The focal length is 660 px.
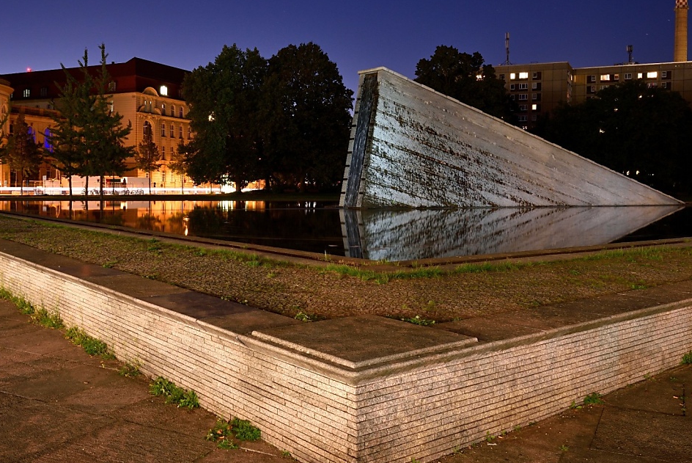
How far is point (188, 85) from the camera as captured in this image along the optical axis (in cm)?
6075

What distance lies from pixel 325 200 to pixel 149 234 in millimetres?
32724

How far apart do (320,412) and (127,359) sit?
2.64m

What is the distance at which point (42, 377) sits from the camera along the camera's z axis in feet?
18.0

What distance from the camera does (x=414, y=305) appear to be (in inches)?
238

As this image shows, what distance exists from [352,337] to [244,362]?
72 centimetres

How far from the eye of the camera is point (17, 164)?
67.8 metres

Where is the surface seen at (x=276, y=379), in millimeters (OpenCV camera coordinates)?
(-416, 890, 3973)

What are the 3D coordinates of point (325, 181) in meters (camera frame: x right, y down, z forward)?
(-1.65, -4.07, 53.83)

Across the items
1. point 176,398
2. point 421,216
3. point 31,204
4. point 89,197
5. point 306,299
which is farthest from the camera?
point 89,197

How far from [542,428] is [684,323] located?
233 centimetres

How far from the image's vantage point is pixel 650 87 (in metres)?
56.1

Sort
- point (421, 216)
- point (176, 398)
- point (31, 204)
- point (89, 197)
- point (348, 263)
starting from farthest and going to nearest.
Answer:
point (89, 197) → point (31, 204) → point (421, 216) → point (348, 263) → point (176, 398)

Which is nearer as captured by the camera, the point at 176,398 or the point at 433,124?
the point at 176,398

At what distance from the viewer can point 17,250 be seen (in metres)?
9.50

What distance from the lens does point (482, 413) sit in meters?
4.17

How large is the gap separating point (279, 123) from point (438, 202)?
2801 cm

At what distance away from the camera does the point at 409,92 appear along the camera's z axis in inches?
992

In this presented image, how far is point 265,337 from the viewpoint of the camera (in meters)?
4.19

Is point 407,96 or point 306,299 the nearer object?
point 306,299

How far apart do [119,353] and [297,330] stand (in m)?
2.22

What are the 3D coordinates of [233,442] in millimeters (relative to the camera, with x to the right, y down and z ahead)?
(-709, 1325, 4164)

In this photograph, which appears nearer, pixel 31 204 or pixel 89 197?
pixel 31 204
